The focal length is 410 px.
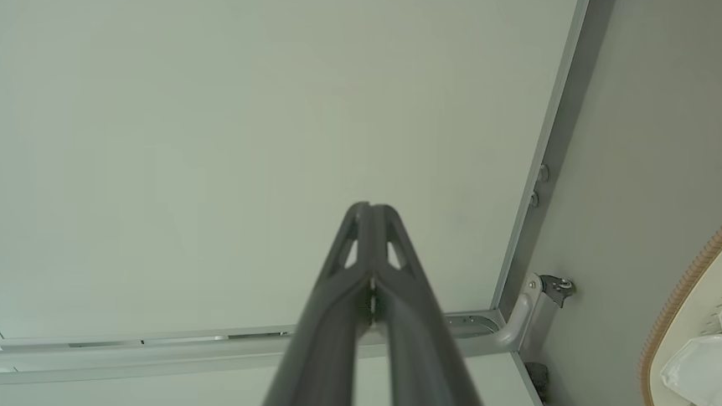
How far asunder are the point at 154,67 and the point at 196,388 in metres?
0.611

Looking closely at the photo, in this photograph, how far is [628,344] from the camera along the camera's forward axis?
2.222ft

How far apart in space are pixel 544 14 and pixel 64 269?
3.266ft

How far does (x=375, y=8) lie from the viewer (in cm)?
61.0

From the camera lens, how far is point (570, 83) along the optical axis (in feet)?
2.588

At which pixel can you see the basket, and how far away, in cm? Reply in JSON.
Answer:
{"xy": [693, 275], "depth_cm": 38.9}

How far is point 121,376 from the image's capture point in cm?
83.9

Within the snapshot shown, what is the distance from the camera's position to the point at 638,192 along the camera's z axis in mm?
636

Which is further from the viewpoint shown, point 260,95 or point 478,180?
point 478,180

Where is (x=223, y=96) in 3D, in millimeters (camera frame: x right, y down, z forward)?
(-224, -173, 659)

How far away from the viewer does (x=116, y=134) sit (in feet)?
2.191

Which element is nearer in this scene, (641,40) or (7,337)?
(641,40)

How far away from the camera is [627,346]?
678mm

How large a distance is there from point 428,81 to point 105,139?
547 mm

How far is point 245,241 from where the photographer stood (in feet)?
2.708

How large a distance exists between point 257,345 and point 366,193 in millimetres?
425

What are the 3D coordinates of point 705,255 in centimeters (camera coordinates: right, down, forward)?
(31.5, 4.8, 37.3)

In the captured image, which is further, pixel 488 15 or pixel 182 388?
pixel 182 388
